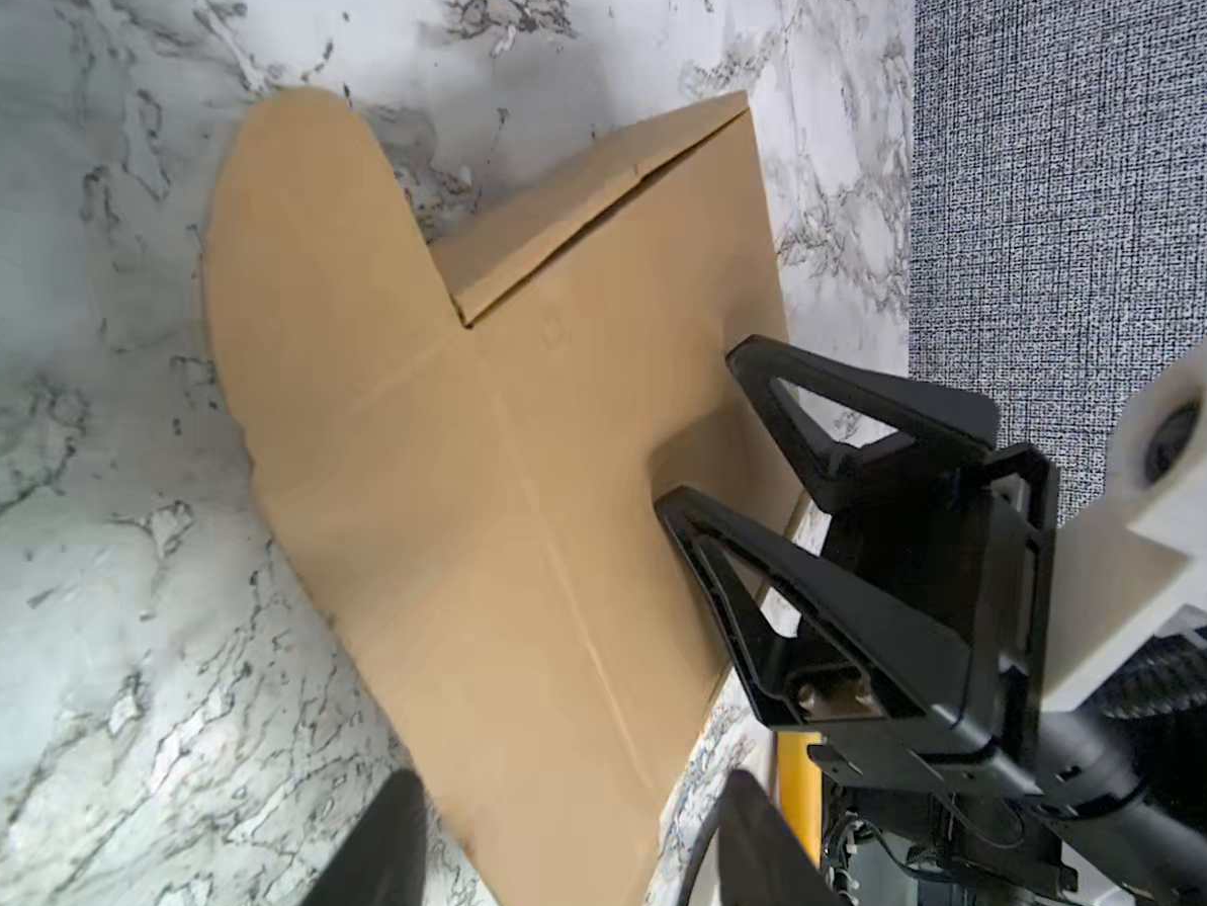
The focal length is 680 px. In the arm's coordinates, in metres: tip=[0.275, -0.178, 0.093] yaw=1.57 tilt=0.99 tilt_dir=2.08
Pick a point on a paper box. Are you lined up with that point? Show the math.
Paper box: pixel (493, 482)
Where the gripper would land if it went straight down: (232, 664)
Gap right in the picture ≈ 0.026 m
Gap up in the picture ≈ 0.038 m
Picture right, in the arm's axes = (cos(yaw), sin(yaw)) = (cos(1.57), sin(1.57)) = (0.001, 1.000)
Picture up, in the arm's axes = (-sin(yaw), cos(yaw)) = (-1.000, 0.001)
Move = gap right · picture right + gap up · picture up = 0.026 · (0.001, 1.000) + 0.038 · (-1.000, 0.001) = (-0.038, 0.026) m
New position = tip + move = (0.275, -0.178) + (-0.038, 0.026) = (0.237, -0.152) m
Length of the move = √((-0.038)² + 0.026²) = 0.046 m
Lined up (within 0.02 m)? 0.046 ≥ 0.02, so no
